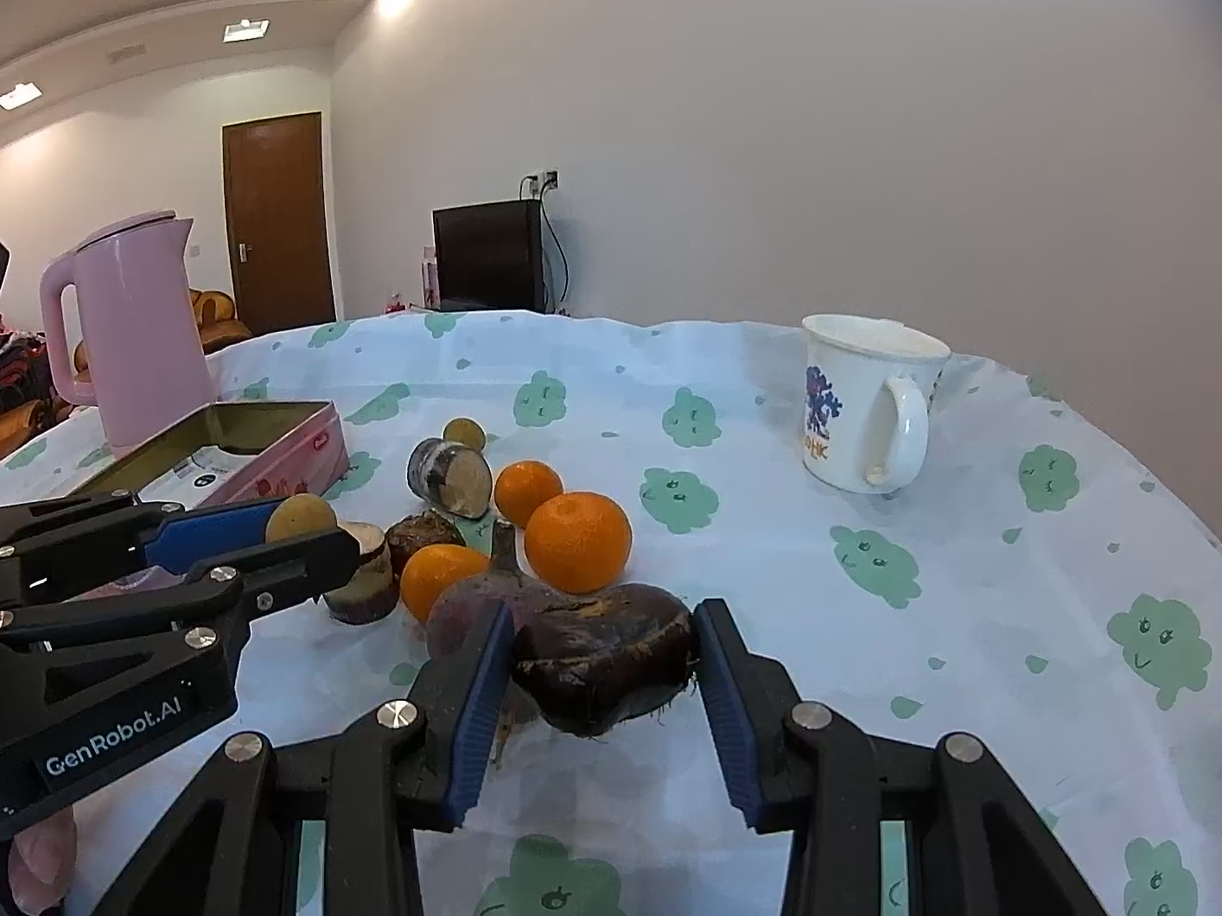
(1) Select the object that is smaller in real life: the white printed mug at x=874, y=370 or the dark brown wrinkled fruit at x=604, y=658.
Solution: the dark brown wrinkled fruit
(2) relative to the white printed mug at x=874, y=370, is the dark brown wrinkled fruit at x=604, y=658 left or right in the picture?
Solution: left
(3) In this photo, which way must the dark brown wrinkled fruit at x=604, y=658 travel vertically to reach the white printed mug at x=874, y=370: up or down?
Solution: up
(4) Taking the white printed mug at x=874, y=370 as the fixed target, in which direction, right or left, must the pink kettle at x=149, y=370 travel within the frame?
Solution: right
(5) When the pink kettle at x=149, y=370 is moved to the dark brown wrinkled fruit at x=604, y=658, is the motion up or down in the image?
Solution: down
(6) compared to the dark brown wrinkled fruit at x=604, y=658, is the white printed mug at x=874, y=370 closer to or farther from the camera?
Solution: farther
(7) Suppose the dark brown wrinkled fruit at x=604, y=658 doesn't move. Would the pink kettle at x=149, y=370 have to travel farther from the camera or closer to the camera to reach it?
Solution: closer
